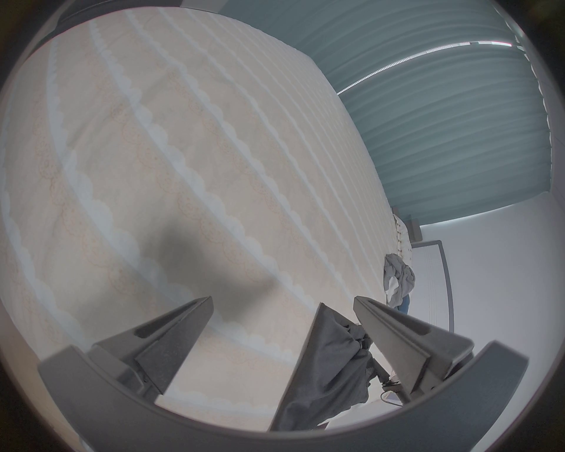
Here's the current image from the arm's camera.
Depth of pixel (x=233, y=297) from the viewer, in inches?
approximately 5.1 in
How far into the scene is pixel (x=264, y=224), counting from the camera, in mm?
approximately 172 mm
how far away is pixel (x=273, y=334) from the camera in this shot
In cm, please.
approximately 14.9 cm
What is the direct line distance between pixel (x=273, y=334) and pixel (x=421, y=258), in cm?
approximately 173.9 cm
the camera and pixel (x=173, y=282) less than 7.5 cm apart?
no
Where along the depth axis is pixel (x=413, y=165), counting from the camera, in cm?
approximately 110.4 cm
